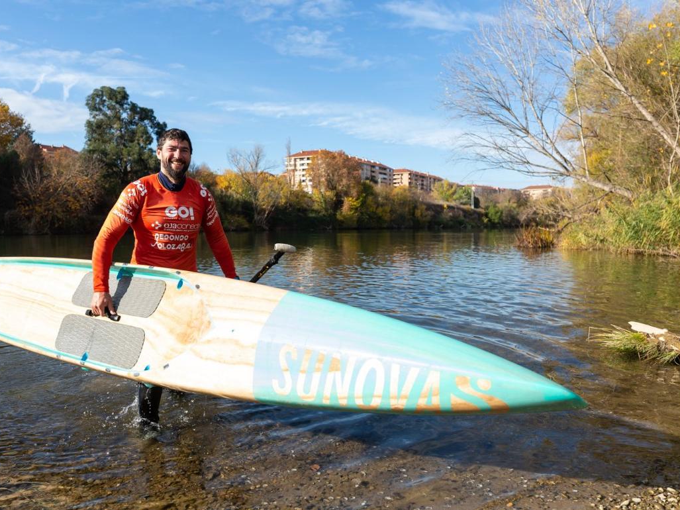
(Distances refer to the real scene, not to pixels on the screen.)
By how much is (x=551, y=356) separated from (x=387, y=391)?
4174 mm

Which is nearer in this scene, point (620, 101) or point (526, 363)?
point (526, 363)

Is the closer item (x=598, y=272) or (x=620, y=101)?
(x=598, y=272)

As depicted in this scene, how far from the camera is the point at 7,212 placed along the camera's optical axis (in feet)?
119

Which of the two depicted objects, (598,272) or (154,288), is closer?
(154,288)

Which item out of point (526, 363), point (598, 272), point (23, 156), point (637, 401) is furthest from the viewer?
point (23, 156)

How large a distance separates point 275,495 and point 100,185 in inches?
1807

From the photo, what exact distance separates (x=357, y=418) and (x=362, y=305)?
18.5ft

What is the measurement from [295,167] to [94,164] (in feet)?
121

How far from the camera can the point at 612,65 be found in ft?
61.5

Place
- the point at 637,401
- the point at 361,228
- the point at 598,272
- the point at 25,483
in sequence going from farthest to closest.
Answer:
the point at 361,228 → the point at 598,272 → the point at 637,401 → the point at 25,483

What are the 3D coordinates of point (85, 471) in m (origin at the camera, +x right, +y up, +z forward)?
(-1.72, -1.46, 3.17)

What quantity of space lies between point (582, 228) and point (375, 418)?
23.0 metres

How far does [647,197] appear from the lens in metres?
20.0

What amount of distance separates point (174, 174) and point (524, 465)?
3310mm

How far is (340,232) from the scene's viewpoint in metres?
55.8

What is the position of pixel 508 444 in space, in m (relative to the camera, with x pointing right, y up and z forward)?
(1.27, -1.43, 3.62)

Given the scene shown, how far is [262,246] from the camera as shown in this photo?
29.0 metres

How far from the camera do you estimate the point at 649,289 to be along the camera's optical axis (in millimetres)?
11179

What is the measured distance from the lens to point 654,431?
380 cm

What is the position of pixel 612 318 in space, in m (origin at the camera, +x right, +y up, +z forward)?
(4.69, -1.09, 8.31)

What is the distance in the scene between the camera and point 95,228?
41255 mm

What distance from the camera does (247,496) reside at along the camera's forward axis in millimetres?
2888
